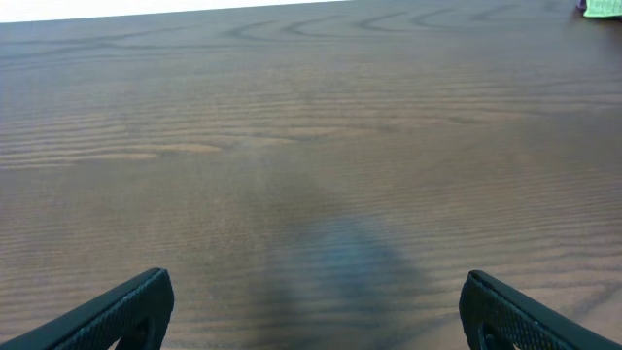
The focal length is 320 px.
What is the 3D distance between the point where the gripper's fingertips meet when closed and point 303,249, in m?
0.144

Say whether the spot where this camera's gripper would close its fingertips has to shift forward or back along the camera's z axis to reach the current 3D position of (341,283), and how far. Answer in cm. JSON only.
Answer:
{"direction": "forward", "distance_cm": 12.5}

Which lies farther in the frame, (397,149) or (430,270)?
(397,149)

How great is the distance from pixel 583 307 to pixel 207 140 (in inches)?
13.01

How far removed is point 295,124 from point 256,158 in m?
0.061

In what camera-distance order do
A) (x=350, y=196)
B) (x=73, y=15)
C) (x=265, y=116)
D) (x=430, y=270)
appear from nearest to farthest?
(x=430, y=270) → (x=350, y=196) → (x=265, y=116) → (x=73, y=15)

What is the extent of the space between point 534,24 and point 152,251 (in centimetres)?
60.8

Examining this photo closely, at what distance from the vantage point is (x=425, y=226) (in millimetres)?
250

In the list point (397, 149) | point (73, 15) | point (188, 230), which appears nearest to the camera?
point (188, 230)

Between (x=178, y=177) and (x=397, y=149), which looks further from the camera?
(x=397, y=149)

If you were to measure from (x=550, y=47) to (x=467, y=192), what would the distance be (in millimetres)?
330

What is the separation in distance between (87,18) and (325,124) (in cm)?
46.6

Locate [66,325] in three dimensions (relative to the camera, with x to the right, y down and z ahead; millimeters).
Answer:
(-48, 29, 60)

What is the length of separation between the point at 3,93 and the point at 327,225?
422 millimetres

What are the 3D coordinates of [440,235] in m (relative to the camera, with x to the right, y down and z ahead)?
(0.099, 0.047, 0.244)

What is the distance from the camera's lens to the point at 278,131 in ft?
1.063

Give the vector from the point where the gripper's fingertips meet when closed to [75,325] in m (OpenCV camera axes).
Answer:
(-0.045, -0.005, -0.035)

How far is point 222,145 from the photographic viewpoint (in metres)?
0.311

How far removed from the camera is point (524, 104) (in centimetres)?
35.4

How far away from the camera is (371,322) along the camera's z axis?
0.667 ft

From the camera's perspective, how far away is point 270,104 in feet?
1.166

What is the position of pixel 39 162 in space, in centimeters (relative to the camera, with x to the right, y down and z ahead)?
(-26.1, -1.2, 29.7)

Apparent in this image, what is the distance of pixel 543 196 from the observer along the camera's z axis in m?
0.268

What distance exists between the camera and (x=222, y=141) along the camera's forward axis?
31.6 cm

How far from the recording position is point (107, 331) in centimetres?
6.8

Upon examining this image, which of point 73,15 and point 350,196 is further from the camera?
point 73,15

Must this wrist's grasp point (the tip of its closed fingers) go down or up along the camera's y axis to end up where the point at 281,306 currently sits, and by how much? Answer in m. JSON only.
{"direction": "down", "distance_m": 0.054}
